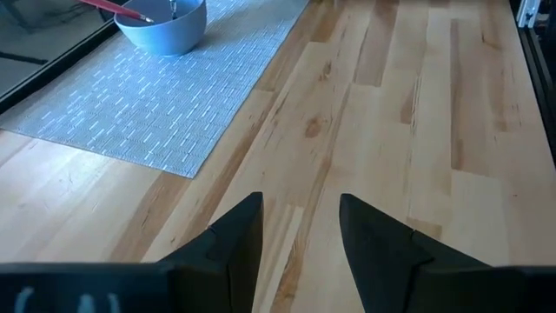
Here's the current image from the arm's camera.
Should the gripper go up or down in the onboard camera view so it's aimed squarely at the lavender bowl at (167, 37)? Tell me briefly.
The answer is up.

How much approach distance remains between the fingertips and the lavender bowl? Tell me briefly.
Approximately 0.384 meters.

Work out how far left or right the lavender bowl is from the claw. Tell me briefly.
Close to 0.190 meters left.

